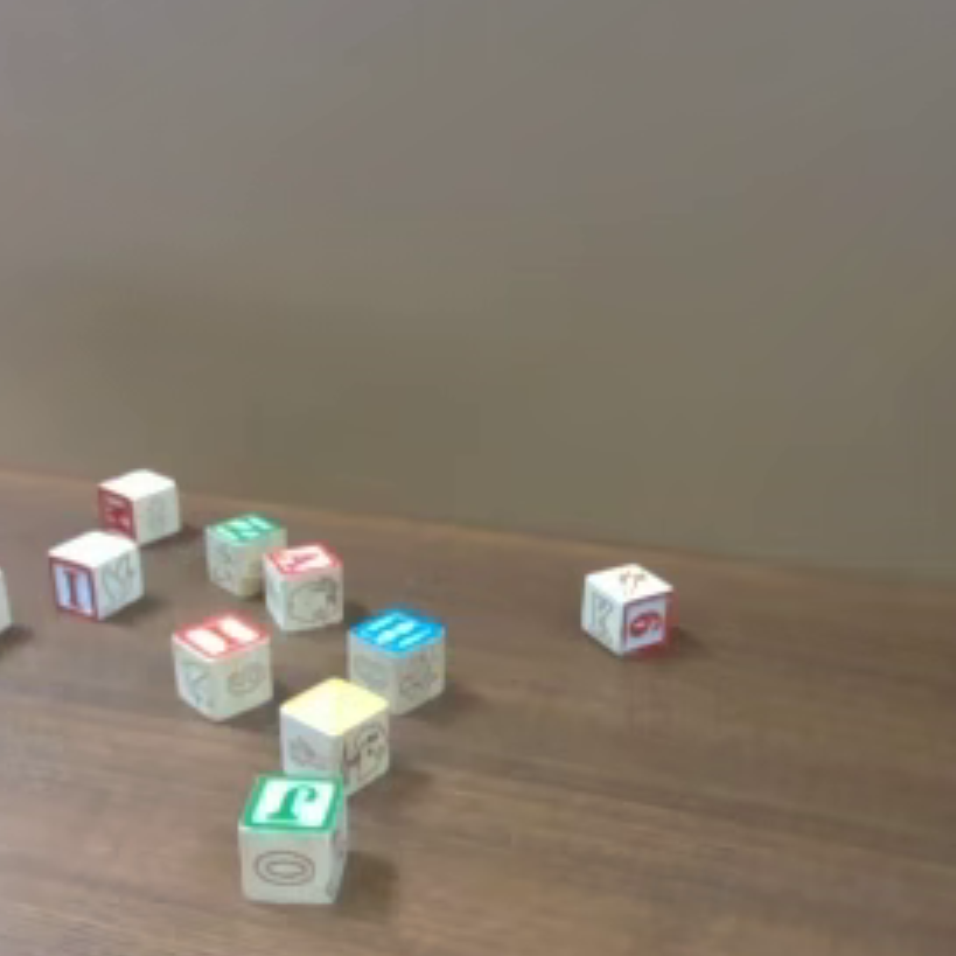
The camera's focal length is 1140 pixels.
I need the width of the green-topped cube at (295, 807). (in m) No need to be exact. Approximately 0.03 m.
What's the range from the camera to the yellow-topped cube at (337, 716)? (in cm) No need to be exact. Approximately 42 cm.
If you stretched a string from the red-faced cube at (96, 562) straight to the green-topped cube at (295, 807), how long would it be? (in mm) Approximately 223 mm.
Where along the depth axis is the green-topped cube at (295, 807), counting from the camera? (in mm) Approximately 364 mm.
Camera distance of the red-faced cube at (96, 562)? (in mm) Approximately 531 mm.
